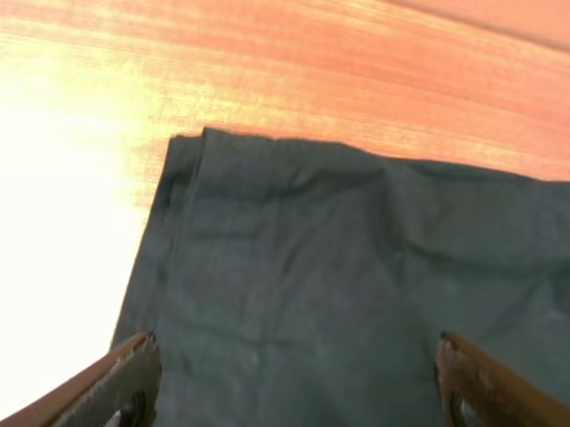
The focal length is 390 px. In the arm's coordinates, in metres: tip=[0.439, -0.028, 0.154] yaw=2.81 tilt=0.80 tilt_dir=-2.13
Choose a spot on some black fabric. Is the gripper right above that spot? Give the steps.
Black fabric: at (328, 250)
Going straight down, the gripper lands at: (240, 345)
Gap right in the picture: about 0.061 m
Gap up in the picture: about 0.066 m
Picture right, in the arm's axes = (cos(yaw), sin(yaw)) = (cos(2.81), sin(2.81)) = (-0.946, 0.326)
Picture up, in the arm's axes = (-sin(yaw), cos(yaw)) = (-0.326, -0.946)
Move = gap right * picture right + gap up * picture up = 0.061 * (-0.946, 0.326) + 0.066 * (-0.326, -0.946) = (-0.079, -0.043) m
Target = tip + move = (0.439, -0.028) + (-0.079, -0.043) = (0.360, -0.071) m
Length of the move = sqrt((-0.079)^2 + (-0.043)^2) = 0.090 m
Lined up (within 0.02 m)? 0.090 >= 0.02, so no
